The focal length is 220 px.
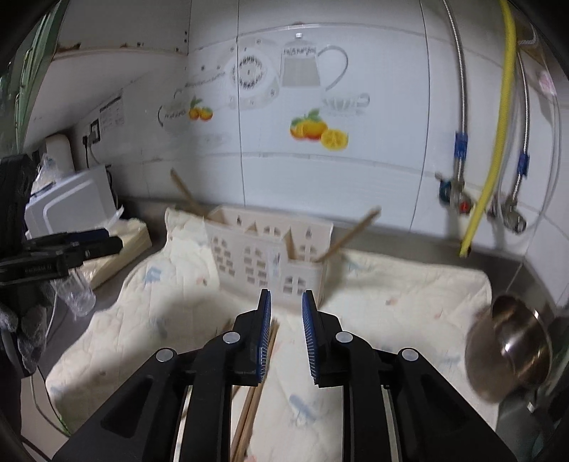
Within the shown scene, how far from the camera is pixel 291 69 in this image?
0.281 m

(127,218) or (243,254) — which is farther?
(127,218)

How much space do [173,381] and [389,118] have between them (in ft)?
1.256

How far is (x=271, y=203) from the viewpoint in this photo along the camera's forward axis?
42.7cm

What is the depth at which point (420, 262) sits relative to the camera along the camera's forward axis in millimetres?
347

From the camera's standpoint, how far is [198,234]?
46.3cm

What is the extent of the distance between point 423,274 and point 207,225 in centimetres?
38.5

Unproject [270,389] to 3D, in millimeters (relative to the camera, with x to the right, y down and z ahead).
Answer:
(-17, 189, 234)

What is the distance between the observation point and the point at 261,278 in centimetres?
32.8

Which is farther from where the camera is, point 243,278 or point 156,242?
point 156,242

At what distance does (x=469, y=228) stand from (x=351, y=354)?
1.287 ft

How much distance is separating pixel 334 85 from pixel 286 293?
0.340 m

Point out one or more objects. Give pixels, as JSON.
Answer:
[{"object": "steel pot", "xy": [509, 352]}]

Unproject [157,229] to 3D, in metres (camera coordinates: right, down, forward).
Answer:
(-0.364, -0.035, 0.555)

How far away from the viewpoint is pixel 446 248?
0.318m

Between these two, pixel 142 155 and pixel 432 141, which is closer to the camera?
pixel 432 141

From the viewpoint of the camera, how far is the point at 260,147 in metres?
0.374

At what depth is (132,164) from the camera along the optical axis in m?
0.507
